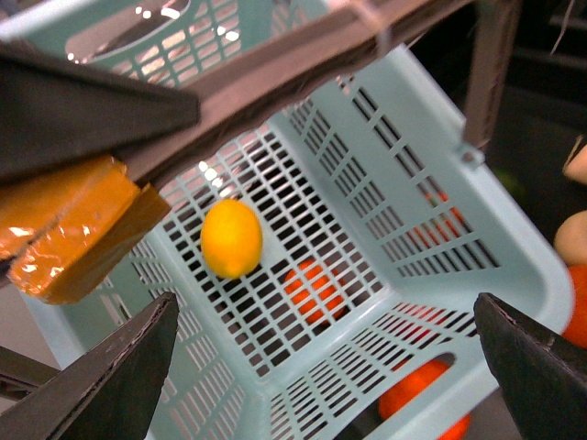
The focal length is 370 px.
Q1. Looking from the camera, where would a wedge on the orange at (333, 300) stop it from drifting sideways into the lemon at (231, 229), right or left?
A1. left

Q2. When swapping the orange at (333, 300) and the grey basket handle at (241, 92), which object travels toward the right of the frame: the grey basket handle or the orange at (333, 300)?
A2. the grey basket handle

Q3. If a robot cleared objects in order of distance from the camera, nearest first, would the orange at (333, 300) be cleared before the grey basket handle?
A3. no

